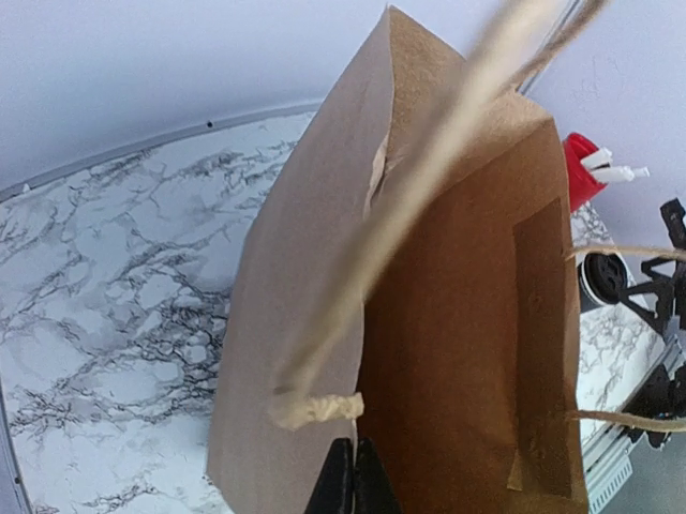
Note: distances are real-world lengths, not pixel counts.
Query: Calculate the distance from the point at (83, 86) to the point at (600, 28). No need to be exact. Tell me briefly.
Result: Approximately 99 cm.
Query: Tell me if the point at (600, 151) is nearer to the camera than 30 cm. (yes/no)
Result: No.
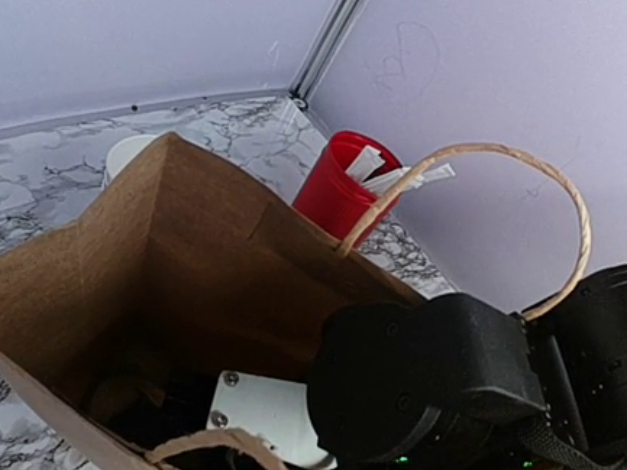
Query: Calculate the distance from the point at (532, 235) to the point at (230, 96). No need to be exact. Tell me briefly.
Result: Approximately 54 cm.
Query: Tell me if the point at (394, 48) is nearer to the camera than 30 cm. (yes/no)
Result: No.
